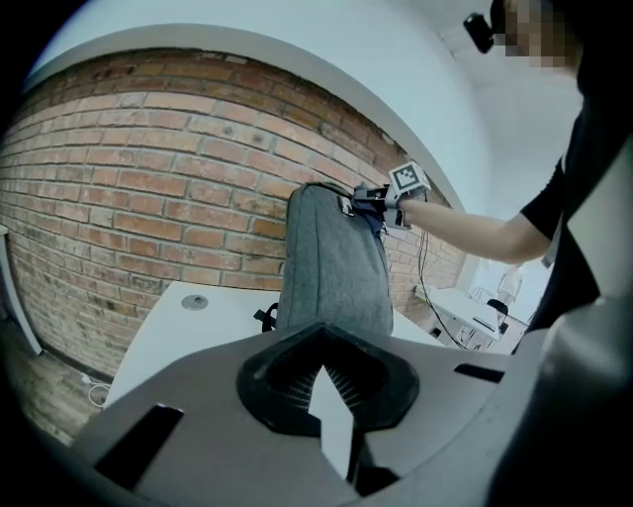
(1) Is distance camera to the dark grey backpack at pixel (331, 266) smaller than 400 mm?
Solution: Yes
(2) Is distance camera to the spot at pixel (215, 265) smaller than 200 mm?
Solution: No
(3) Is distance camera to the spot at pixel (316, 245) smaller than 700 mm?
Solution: Yes
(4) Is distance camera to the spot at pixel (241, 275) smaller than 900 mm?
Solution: Yes
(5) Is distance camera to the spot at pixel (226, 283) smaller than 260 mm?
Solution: No
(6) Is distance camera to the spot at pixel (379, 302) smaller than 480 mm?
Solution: Yes
